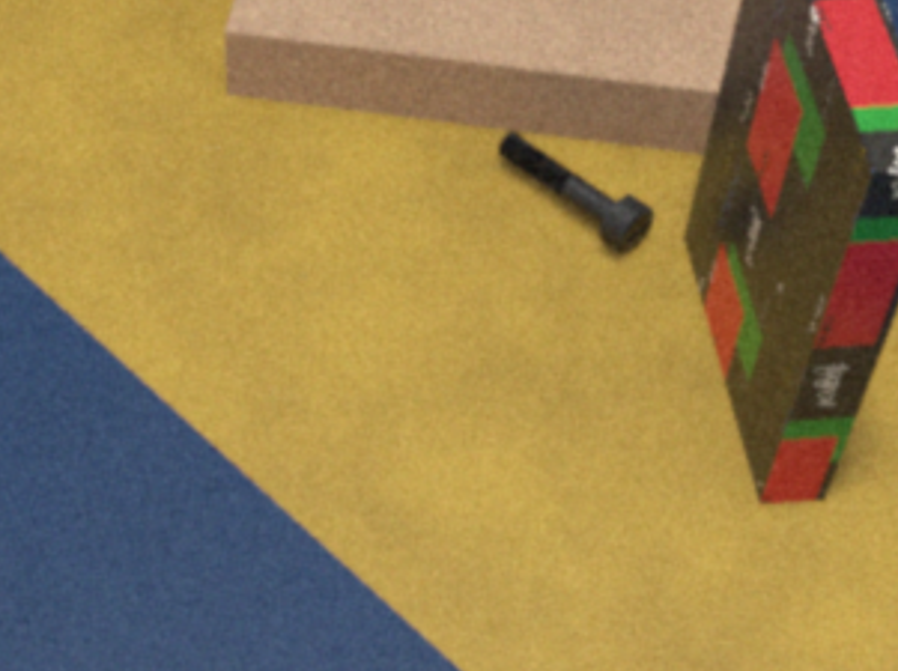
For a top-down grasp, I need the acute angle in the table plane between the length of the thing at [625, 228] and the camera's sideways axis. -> 43 degrees
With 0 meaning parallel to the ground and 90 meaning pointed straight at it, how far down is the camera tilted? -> 49 degrees
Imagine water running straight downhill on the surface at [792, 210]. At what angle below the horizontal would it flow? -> 90 degrees
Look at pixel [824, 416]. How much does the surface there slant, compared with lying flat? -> 90 degrees
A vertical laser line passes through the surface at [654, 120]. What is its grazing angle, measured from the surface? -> 0 degrees
